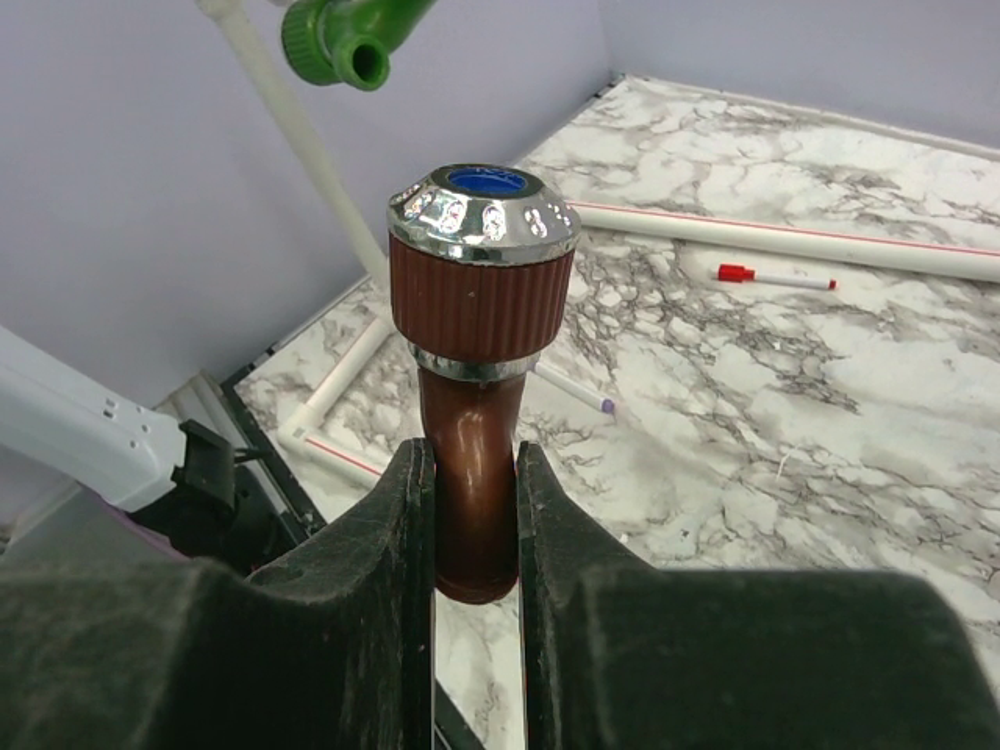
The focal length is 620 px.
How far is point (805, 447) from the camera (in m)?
0.477
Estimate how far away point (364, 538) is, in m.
0.087
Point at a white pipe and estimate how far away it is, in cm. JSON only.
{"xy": [977, 264], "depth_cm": 52.1}
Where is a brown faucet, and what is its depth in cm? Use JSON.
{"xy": [480, 235], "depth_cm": 10.5}
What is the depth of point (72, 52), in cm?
54.4
